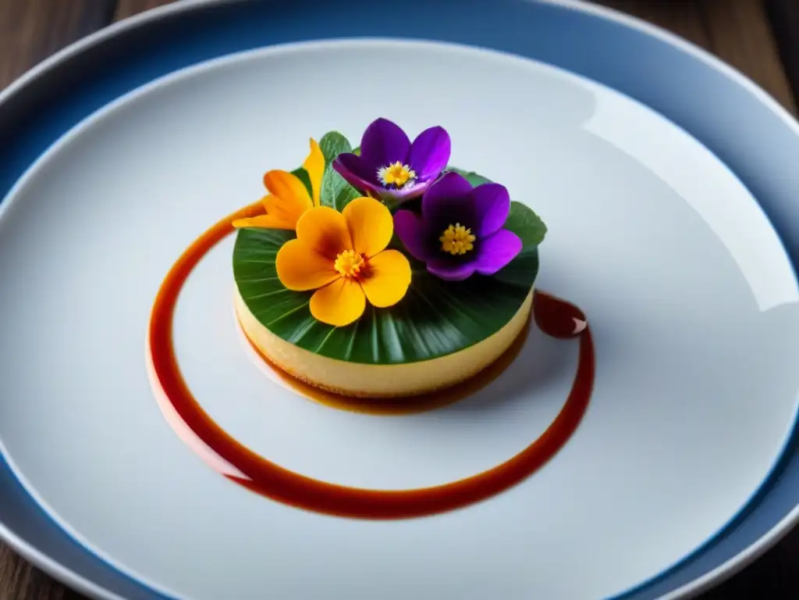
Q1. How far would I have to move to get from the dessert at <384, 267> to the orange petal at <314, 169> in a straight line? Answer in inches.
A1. 1.5

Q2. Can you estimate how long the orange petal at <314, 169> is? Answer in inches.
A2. 0.7

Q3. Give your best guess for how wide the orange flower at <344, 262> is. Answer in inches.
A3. 1.3

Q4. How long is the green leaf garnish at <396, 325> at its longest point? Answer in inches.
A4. 2.8

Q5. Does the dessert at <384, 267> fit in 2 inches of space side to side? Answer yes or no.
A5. no

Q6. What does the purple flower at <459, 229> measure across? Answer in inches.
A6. 1.3

